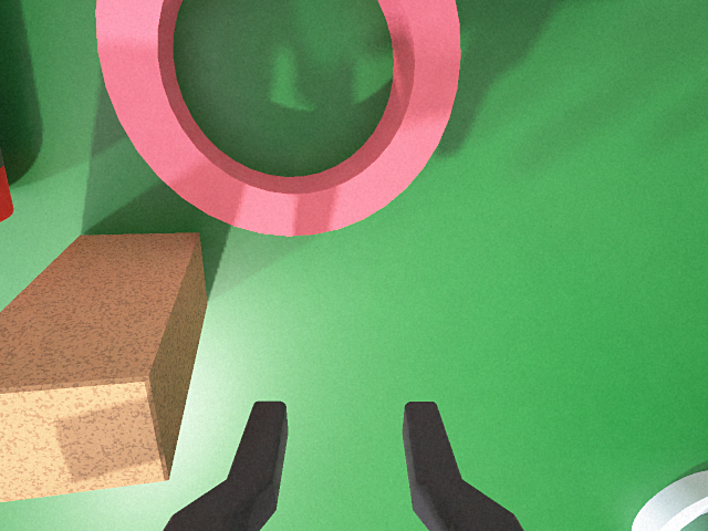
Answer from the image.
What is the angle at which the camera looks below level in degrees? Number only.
62
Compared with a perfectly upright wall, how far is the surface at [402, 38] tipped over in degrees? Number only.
0
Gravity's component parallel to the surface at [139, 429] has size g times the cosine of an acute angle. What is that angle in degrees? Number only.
90
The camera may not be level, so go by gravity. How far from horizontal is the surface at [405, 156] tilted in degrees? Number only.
0
